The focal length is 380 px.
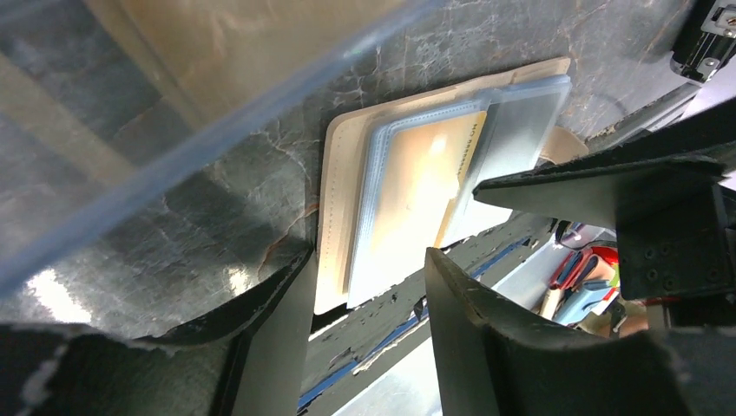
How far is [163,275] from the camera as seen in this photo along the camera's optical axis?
0.109 metres

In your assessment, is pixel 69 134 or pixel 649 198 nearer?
pixel 69 134

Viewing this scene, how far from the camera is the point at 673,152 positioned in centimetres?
13.8

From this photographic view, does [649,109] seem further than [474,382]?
Yes

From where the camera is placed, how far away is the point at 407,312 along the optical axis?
261 mm

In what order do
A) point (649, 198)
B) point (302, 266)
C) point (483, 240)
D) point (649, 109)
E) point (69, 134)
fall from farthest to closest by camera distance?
point (649, 109) > point (483, 240) > point (649, 198) > point (302, 266) > point (69, 134)

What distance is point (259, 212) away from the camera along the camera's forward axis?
120mm

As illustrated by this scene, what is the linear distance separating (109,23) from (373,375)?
0.270 m

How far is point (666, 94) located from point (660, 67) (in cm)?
10.7

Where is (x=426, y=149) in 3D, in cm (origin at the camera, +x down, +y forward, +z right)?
(-2.4, 15.3, 2.1)

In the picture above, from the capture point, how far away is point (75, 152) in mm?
77

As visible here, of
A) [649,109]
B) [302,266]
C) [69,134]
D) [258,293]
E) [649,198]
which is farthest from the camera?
[649,109]

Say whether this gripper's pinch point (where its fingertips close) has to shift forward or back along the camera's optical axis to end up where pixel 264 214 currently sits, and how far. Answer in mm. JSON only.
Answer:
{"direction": "back", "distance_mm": 27}

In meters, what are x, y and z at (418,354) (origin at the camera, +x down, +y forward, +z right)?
(0.130, 0.336, 0.040)

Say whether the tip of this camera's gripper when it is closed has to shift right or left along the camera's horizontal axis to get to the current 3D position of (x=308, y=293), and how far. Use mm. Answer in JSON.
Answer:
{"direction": "left", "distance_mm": 20}

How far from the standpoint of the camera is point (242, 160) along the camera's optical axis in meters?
0.105

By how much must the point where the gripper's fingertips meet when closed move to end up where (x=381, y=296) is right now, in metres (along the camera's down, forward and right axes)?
(0.032, 0.070, 0.006)

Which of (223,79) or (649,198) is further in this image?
(649,198)

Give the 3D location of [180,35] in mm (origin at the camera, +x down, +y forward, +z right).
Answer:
(-36, 77, -40)

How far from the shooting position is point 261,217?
0.122 meters

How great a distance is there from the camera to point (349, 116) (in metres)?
0.120

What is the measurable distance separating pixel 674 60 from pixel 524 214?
0.194 metres

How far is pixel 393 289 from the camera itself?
22.5 cm

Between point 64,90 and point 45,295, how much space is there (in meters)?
0.052

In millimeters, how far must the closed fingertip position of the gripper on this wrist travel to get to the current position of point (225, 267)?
54

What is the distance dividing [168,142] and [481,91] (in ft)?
0.407

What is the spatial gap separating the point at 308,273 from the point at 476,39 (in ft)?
0.350
